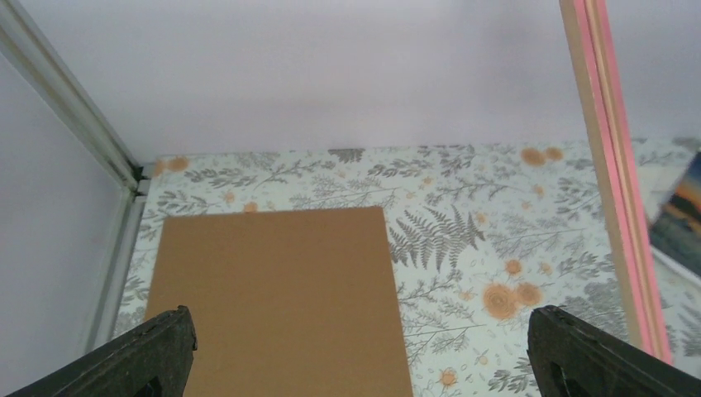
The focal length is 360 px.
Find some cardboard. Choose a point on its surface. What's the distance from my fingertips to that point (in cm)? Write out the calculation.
Where the fingertips would meet: at (358, 327), depth ≈ 9.5 cm
Cardboard: at (281, 276), depth ≈ 45.8 cm
Ahead = object depth − fingertip depth = 45.8 − 9.5 = 36.3 cm
Right of the fingertips ≈ -9.2 cm
Down from the fingertips ≈ 6.7 cm
Total distance = √(ahead² + right² + down²) = √(36.3² + (-9.2)² + 6.7²) = 38.0 cm
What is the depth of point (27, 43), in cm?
36.2
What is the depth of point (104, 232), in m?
0.491
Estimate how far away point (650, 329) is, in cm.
31.2
